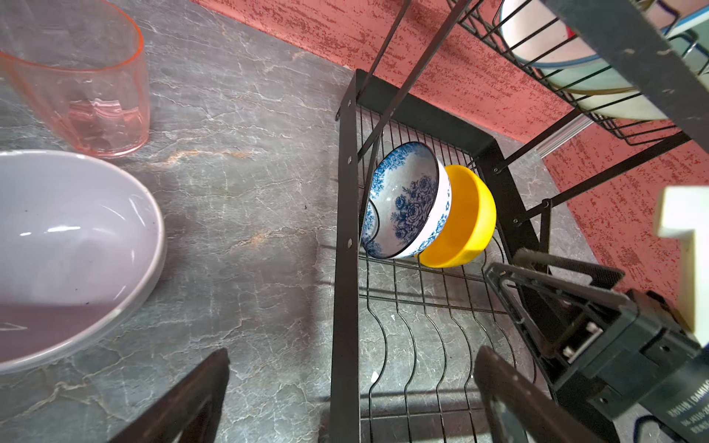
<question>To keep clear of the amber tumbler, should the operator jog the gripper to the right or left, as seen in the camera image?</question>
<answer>Right</answer>
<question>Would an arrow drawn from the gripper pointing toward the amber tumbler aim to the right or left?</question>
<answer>Left</answer>
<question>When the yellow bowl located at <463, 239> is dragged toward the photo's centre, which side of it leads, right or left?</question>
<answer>Left</answer>
